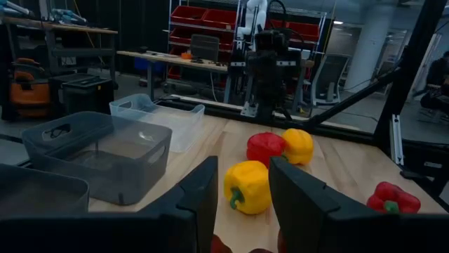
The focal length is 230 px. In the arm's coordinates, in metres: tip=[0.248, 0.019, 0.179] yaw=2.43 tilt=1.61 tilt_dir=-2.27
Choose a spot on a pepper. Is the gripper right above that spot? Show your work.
Pepper: pixel (247, 186)
Where the gripper would land: below the picture
Error right in the picture ≈ 0.038 m
Error up in the picture ≈ 0.191 m
Picture right, in the arm's axes = (cos(yaw), sin(yaw)) = (cos(2.43), sin(2.43)) = (-0.757, 0.653)
Picture up, in the arm's axes = (-sin(yaw), cos(yaw)) = (-0.653, -0.757)
Move = error right × picture right + error up × picture up = 0.038 × (-0.757, 0.653) + 0.191 × (-0.653, -0.757) = (-0.153, -0.120) m
Target = tip + move = (0.248, 0.019) + (-0.153, -0.120) = (0.095, -0.101) m
Distance to move = √((-0.153)² + (-0.120)²) = 0.194 m
Lined up (within 0.02 m)? 0.194 ≥ 0.02, so no
